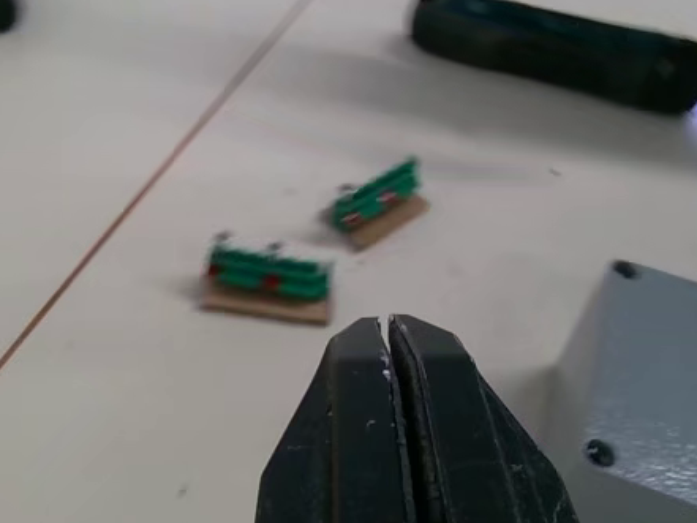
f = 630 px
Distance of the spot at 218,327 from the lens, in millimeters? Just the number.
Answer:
237
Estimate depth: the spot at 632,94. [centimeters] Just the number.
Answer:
34.8
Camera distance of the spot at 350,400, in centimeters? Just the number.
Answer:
7.0
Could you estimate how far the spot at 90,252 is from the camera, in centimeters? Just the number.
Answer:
26.0
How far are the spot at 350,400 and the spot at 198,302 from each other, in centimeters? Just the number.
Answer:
18.4
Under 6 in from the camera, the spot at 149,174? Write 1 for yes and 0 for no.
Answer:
0
